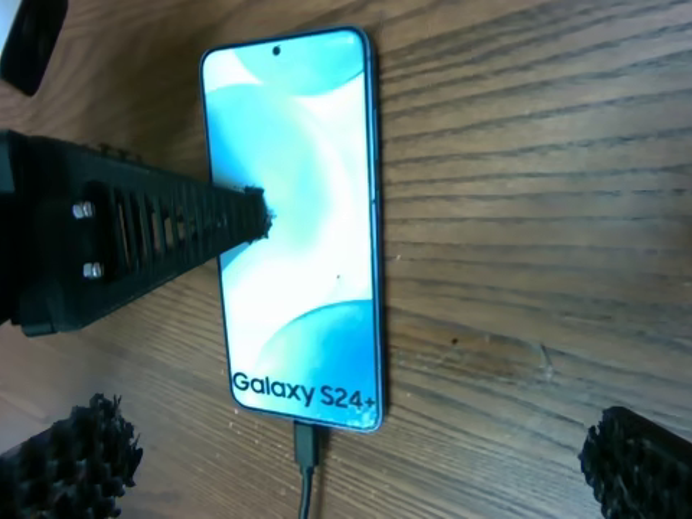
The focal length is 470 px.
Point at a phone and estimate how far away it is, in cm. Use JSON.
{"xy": [287, 84], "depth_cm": 18.3}
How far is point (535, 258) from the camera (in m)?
0.15
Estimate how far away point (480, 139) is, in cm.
15.8
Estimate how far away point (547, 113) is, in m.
0.15
